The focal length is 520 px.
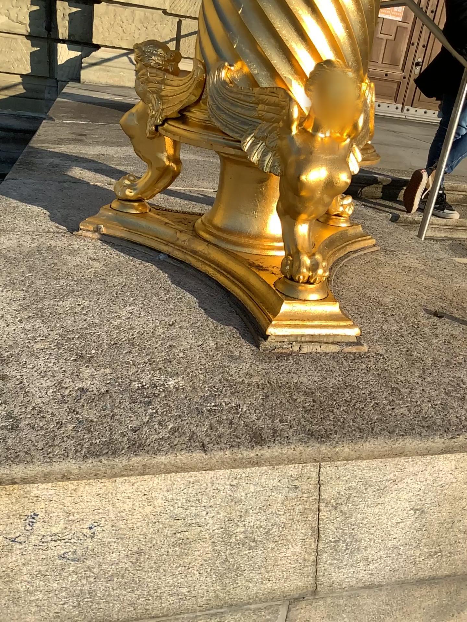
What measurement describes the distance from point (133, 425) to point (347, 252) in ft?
3.35

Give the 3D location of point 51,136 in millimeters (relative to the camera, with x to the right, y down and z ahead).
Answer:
(-923, -856, 2625)

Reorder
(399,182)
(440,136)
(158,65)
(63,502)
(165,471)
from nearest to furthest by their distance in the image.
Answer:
(165,471), (63,502), (158,65), (440,136), (399,182)

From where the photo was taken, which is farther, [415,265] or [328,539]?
[415,265]

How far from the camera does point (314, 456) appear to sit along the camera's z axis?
0.75m

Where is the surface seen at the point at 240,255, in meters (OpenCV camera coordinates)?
(0.02, -0.11, 1.19)

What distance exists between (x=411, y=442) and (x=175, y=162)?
3.04 feet

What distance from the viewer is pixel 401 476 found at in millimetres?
1025

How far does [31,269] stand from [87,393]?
50 cm

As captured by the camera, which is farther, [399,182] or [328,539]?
[399,182]

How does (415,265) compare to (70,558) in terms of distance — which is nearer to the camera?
(70,558)

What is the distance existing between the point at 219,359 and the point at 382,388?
0.29 meters

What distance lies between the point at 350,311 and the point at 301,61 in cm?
54

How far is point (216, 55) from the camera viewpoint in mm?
1080

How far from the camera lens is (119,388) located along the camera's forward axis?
2.60 feet

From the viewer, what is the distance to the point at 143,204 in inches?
56.0

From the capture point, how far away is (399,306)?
123 centimetres

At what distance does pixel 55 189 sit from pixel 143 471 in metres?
1.40

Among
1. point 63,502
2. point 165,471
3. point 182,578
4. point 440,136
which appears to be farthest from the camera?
point 440,136

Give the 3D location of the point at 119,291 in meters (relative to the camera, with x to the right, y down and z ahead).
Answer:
(-0.24, -0.03, 1.10)

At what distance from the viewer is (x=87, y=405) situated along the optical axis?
0.75 metres

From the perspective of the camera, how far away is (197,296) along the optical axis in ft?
3.70

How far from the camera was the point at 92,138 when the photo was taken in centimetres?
269
